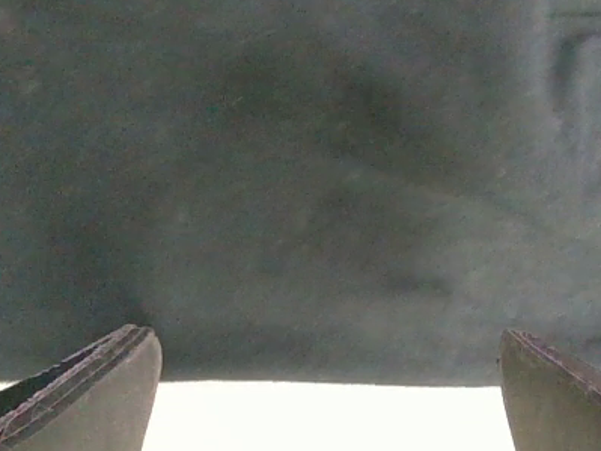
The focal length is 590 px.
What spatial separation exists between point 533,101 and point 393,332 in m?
0.078

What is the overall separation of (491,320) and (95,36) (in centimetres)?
14.1

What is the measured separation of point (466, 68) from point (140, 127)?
8.2cm

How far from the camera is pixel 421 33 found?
0.481 ft

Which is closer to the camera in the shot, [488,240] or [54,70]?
[54,70]

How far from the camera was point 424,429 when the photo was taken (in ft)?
0.658

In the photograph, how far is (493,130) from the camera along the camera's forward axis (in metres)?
0.162

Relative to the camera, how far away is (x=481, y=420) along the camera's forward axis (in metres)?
0.207

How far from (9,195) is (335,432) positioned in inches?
4.66

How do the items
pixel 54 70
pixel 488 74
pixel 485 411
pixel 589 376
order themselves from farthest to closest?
pixel 485 411 → pixel 488 74 → pixel 54 70 → pixel 589 376

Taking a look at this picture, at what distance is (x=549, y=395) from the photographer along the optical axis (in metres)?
0.112

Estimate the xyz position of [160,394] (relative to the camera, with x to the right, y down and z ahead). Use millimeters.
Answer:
(-39, 47, 165)

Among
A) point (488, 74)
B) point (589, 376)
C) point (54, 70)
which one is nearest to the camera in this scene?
point (589, 376)

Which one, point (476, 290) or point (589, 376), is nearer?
point (589, 376)

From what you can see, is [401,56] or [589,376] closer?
[589,376]

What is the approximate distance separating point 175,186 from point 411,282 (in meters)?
0.074

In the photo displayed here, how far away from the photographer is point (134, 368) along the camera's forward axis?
0.440 feet

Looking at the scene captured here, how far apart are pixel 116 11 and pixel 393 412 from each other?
0.469 ft

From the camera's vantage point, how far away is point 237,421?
17.6 centimetres

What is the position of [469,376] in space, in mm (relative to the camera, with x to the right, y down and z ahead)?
(58, 52, 196)

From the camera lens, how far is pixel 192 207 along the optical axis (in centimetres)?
14.8

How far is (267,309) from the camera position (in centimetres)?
16.5

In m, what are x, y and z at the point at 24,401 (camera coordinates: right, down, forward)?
(-0.045, 0.029, 0.097)
